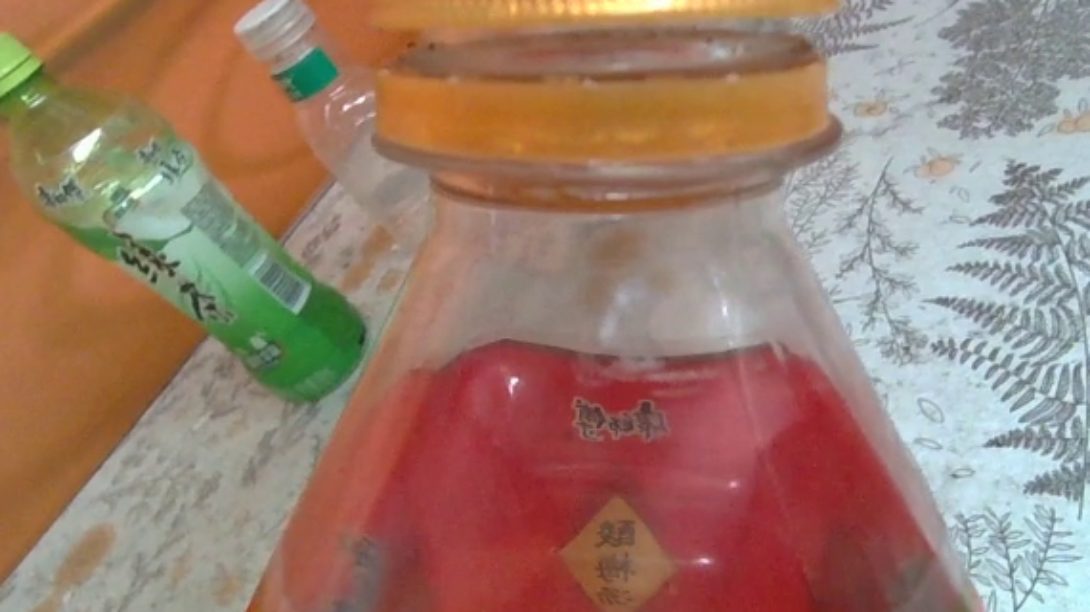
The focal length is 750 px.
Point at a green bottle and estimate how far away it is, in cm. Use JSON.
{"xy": [100, 163], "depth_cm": 32.4}
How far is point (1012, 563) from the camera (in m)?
0.217
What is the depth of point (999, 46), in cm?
37.1
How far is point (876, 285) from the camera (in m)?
0.307
